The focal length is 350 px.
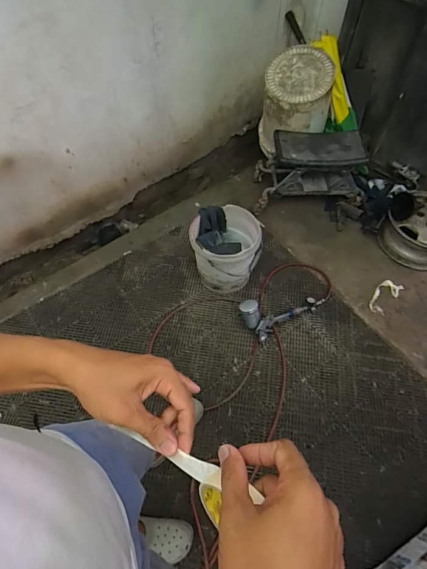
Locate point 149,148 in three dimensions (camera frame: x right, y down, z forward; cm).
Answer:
(-34.0, -72.7, 184.7)

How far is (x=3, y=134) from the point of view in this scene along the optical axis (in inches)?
52.82

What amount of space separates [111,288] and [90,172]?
23.20 inches

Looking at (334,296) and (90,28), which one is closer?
(90,28)

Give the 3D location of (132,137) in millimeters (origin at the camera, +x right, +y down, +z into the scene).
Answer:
(-405, -732, 1722)

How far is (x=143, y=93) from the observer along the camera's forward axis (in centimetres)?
160.8

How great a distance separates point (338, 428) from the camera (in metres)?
1.324

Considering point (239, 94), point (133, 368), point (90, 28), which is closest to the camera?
point (133, 368)

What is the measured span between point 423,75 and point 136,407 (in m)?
2.002

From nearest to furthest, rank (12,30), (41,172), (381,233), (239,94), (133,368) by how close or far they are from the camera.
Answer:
(133,368) < (12,30) < (41,172) < (381,233) < (239,94)

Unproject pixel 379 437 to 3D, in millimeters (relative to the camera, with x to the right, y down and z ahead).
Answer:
(623, 573, 1294)

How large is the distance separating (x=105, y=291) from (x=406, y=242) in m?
1.489

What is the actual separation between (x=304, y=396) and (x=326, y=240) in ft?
2.746

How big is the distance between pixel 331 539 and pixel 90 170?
1.797 m

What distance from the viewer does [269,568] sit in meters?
0.213

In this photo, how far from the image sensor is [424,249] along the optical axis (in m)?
1.648

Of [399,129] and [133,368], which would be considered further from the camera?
[399,129]

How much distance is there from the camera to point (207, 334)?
154.4cm

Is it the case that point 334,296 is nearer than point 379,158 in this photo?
Yes

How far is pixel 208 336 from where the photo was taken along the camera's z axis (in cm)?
153.6

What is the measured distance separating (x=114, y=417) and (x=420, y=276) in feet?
5.718

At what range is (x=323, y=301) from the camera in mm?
1596

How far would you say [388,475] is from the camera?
1.214 metres
